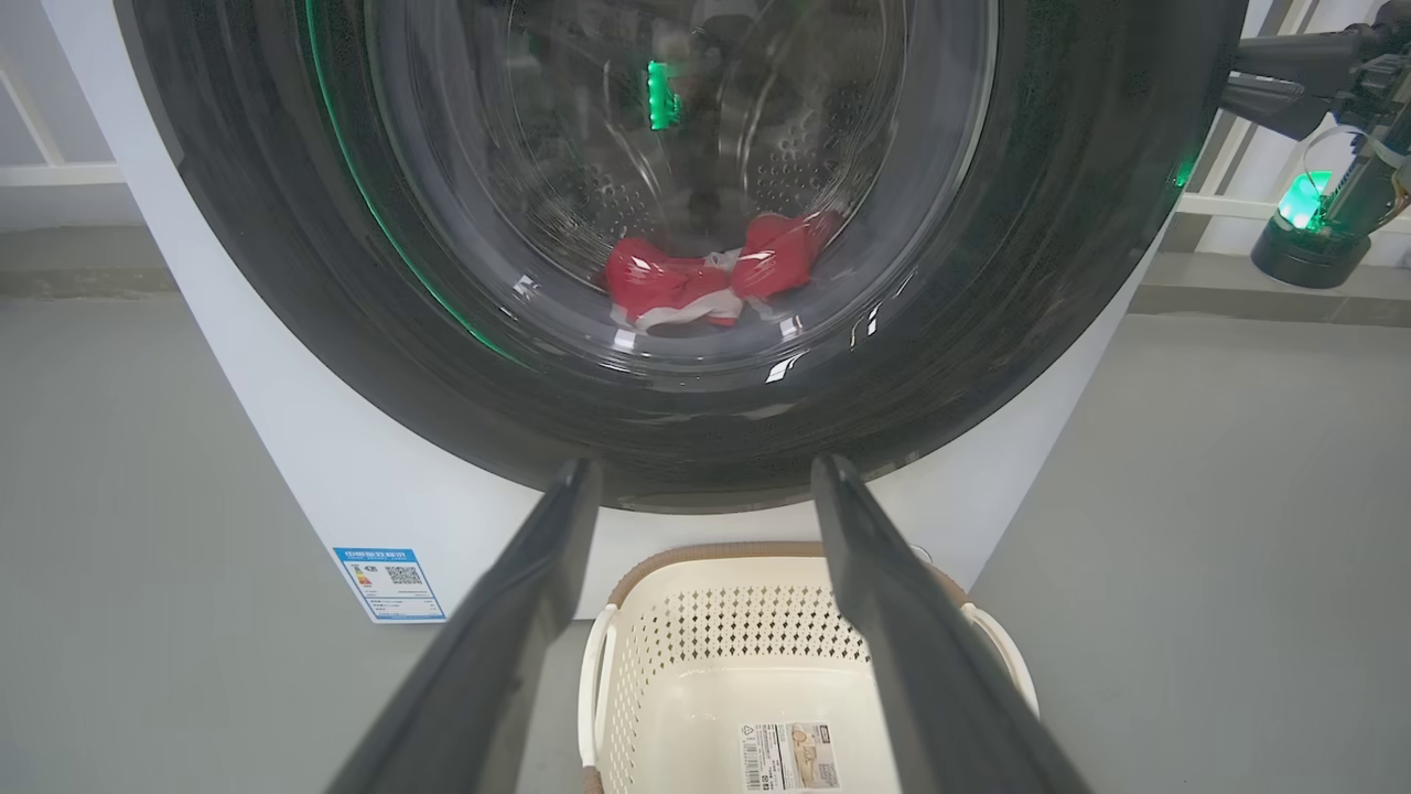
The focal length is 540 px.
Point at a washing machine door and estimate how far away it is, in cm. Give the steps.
Position in the image: (277, 287)
Edge pixels: (230, 256), (1144, 256)
Span in pixels = 1144 - 230 = 914 px
Real span ≈ 44.2 cm
Depth = focal length × real span / span in pixels = 540 × 44.2 / 914 = 26.1 cm
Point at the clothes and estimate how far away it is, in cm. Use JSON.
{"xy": [674, 282], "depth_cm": 38.0}
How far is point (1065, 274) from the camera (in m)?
0.272
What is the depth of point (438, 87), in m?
0.281
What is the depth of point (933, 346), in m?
0.308
